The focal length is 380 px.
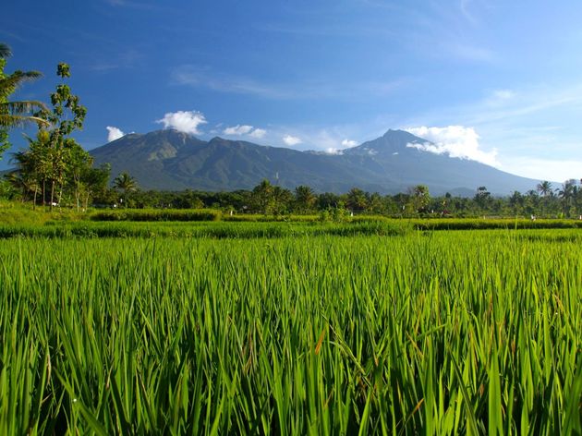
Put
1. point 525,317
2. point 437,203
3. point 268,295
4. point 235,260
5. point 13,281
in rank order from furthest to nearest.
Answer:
point 437,203 > point 235,260 > point 13,281 > point 268,295 > point 525,317

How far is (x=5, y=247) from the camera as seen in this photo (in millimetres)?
5000

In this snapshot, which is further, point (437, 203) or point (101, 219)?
point (437, 203)

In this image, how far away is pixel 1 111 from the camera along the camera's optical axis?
19.0 meters

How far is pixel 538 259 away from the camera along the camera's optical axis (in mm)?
3064

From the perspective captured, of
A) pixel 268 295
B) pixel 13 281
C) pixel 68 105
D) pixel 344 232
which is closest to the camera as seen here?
pixel 268 295

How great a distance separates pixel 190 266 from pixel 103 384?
5.58 feet

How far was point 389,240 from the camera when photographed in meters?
5.52

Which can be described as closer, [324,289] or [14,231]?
[324,289]

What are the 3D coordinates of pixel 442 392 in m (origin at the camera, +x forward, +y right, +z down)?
(0.62, 0.25, 0.29)

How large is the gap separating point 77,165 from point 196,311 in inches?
1696

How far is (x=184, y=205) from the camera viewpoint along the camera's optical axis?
75.6 m

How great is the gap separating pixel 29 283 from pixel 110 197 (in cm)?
7659

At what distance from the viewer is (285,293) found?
135 cm

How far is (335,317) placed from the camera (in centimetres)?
106

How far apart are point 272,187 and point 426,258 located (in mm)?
65578

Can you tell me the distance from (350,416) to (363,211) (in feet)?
243

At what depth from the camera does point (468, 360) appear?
762mm

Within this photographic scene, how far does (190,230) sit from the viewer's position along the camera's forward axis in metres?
10.9

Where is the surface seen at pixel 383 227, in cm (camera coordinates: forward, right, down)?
(1083, 264, 28)

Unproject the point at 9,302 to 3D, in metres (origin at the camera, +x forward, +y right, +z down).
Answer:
(1.61, -1.19, 0.36)

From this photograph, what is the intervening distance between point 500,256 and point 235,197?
7525cm

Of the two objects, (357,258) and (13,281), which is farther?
(357,258)
